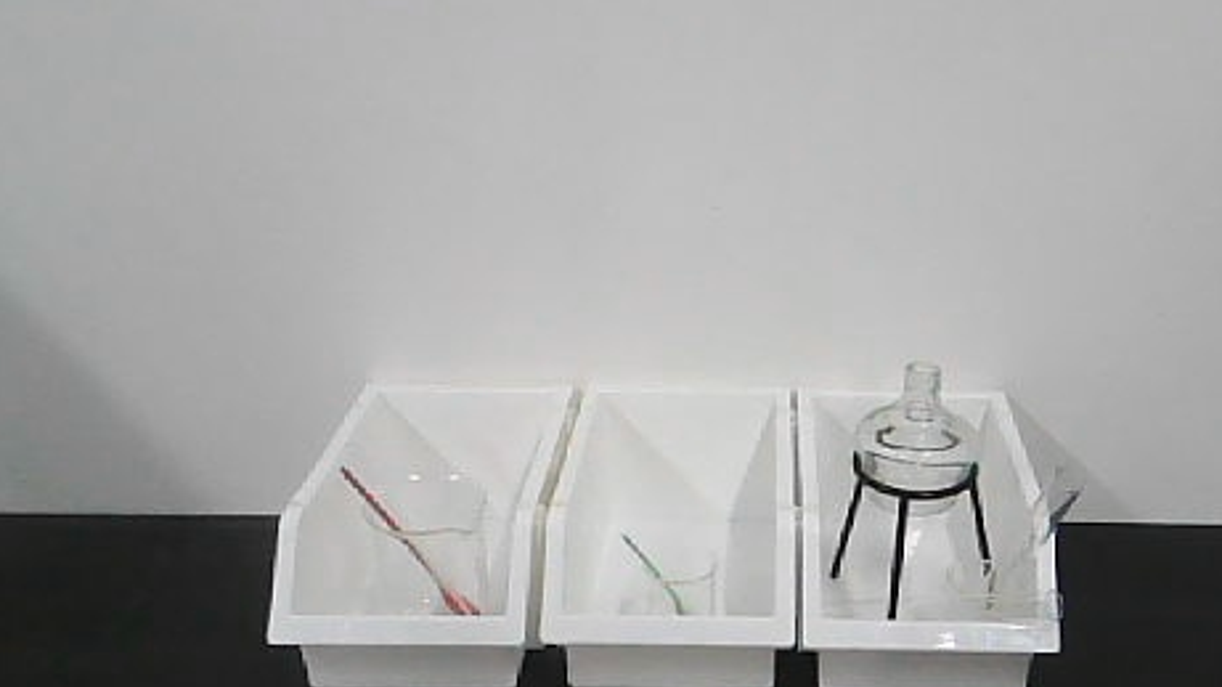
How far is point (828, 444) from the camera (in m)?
0.97
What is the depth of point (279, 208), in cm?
92.2
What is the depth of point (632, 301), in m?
0.95
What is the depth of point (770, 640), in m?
0.79
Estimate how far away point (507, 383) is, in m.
0.97
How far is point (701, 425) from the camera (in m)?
0.97
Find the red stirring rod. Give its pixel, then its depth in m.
(436, 579), 0.898 m
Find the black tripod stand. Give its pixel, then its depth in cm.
(905, 494), 83.2 cm
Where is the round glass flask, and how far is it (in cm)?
(918, 444), 82.6 cm
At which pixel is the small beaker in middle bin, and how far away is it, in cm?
(664, 590), 90.0 cm
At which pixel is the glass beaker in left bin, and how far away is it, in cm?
(444, 515), 98.2 cm
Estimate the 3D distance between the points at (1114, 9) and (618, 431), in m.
0.45
